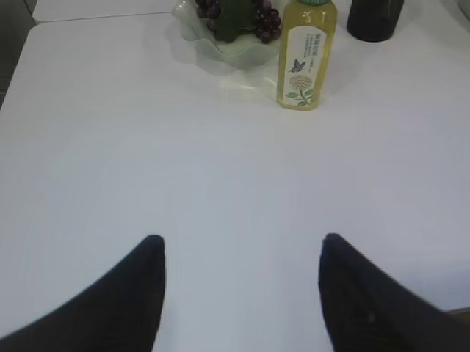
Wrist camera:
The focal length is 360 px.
tool-frame move to the bottle located at (309,21)	Right: 7.8 cm, up: 7.6 cm, forward: 33.3 cm
